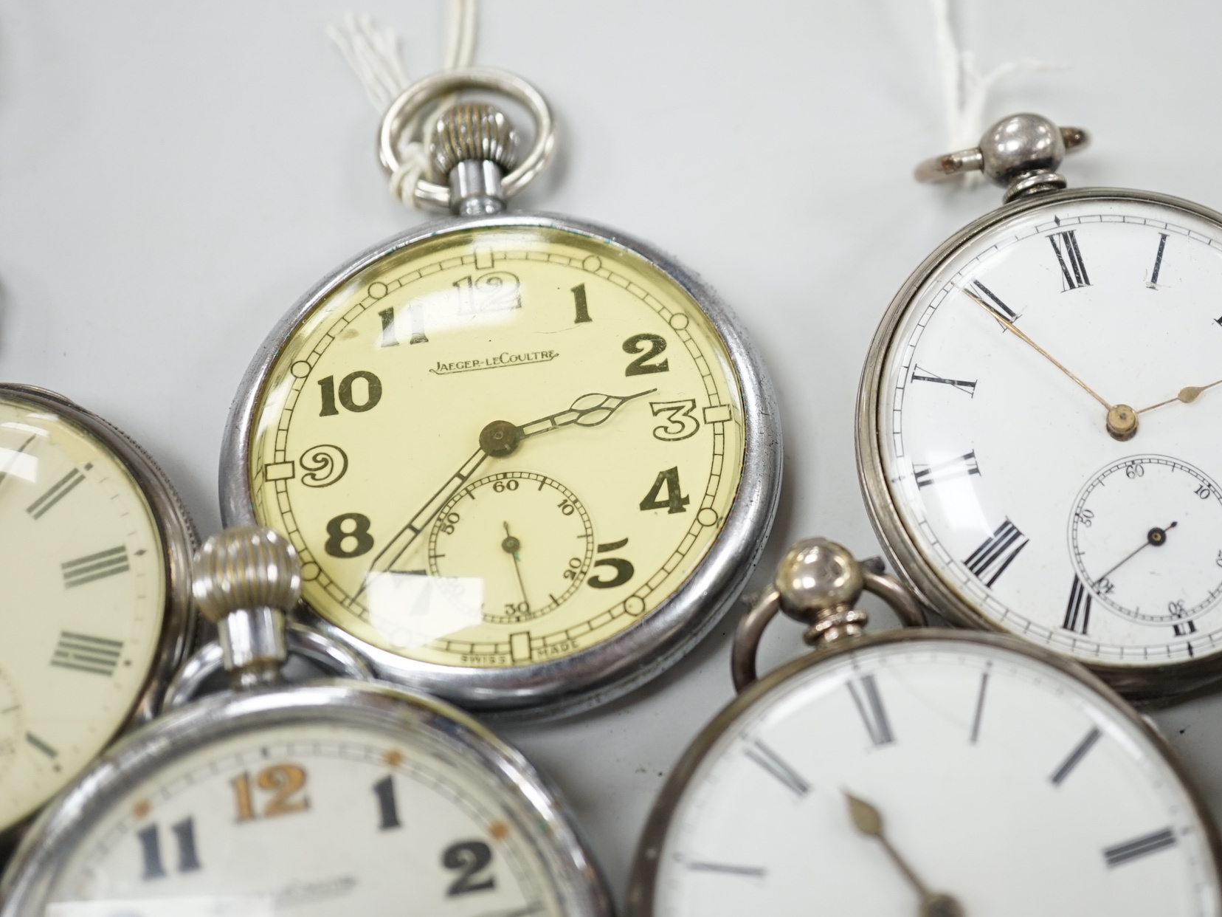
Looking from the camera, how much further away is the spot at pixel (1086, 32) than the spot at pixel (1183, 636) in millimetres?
38

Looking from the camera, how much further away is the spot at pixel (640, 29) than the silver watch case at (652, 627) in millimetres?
36

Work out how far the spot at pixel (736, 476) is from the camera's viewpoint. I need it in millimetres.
194

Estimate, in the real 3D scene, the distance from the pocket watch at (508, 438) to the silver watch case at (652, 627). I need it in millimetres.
24

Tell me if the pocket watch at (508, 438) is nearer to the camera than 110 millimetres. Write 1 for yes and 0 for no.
0

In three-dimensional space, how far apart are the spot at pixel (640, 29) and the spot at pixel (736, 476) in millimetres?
57

